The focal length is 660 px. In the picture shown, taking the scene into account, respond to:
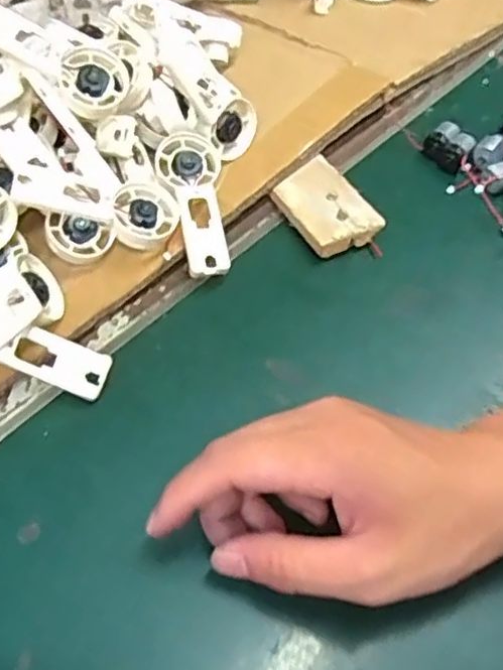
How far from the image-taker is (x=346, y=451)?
10.30 inches

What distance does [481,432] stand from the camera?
0.299 meters

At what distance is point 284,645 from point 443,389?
0.161 m

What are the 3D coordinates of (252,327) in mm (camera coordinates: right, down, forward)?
(0, -4, 385)

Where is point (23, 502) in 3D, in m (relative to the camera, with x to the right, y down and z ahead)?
(-0.109, 0.080, 0.312)

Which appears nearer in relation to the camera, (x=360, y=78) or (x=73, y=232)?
(x=73, y=232)

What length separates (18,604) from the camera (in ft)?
0.926

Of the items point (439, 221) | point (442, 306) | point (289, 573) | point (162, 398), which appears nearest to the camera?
point (289, 573)

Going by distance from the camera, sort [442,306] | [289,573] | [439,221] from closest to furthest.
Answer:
1. [289,573]
2. [442,306]
3. [439,221]

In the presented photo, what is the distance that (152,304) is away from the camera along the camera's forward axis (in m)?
0.392

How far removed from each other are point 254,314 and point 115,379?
9.1 cm

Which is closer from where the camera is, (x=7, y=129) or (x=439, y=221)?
(x=7, y=129)

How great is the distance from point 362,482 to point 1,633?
0.164 metres

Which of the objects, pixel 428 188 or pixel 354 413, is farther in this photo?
pixel 428 188

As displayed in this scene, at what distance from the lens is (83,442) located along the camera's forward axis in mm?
331

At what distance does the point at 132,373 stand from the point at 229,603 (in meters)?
0.130

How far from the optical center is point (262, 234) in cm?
43.6

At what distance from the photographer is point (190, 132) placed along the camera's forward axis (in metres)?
0.416

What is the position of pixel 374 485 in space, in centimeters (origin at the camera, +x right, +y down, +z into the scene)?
(4.8, 5.8, 26.1)

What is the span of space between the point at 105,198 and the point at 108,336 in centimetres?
7.8

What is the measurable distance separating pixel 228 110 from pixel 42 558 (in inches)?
11.37

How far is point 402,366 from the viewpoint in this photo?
1.242ft

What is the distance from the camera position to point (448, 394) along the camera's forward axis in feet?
1.207
